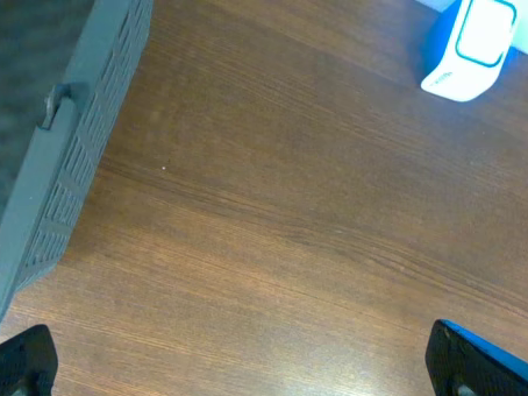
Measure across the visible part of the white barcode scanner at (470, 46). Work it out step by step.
Physical size ≈ 10.7 cm
Opposite edges: (431, 33), (504, 58)
Size in the image = sqrt((504 - 431)^2 + (58 - 33)^2) = 77 px
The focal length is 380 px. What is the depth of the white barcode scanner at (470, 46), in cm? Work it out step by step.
Distance = focal length * physical size / size in the image = 380 * 10.7 / 77 = 52.8 cm
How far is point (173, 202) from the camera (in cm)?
47.5
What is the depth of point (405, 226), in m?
0.539
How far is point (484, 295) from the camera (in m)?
0.550
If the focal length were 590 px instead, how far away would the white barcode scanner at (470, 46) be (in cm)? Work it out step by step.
Distance = focal length * physical size / size in the image = 590 * 10.7 / 77 = 82.0 cm
